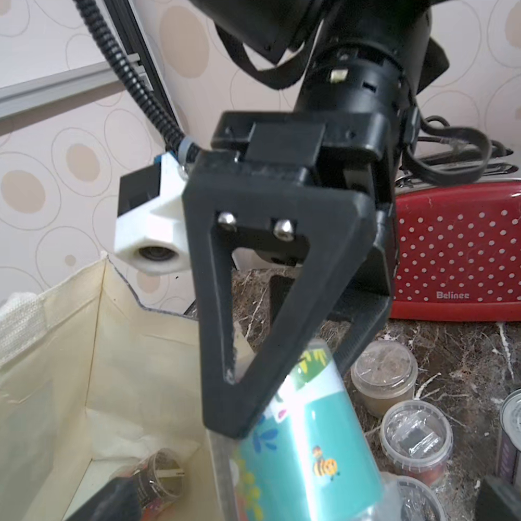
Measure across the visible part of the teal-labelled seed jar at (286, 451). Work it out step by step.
True size ≈ 4.5 cm
Edges: (232, 473), (359, 422)
Size in pixels = √((359 - 232)² + (473 - 422)²) = 137 px
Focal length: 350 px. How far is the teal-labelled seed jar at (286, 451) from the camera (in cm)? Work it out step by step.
Distance = focal length · true size / size in pixels = 350 · 4.5 / 137 = 11.5 cm
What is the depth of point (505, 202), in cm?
41.1
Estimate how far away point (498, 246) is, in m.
0.439
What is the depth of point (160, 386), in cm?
34.9
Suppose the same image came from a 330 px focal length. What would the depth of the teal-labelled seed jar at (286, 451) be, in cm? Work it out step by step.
Distance = focal length · true size / size in pixels = 330 · 4.5 / 137 = 10.8 cm
